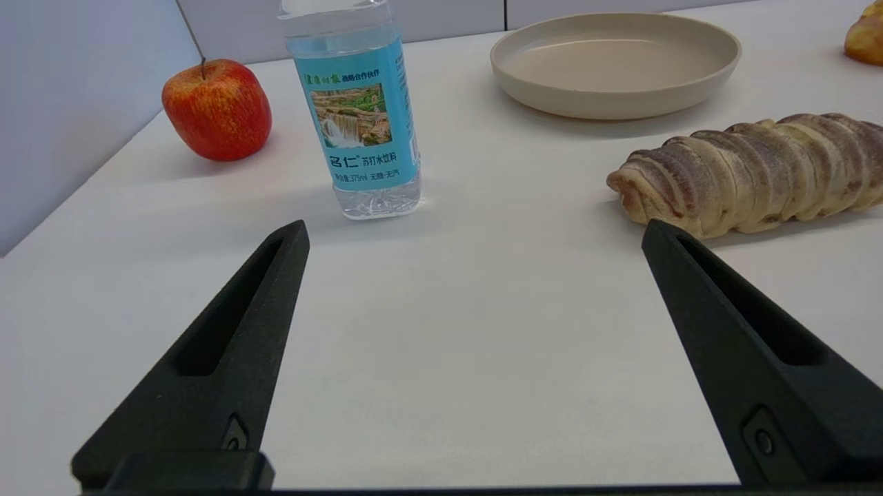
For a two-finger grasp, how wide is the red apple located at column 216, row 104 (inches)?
2.9

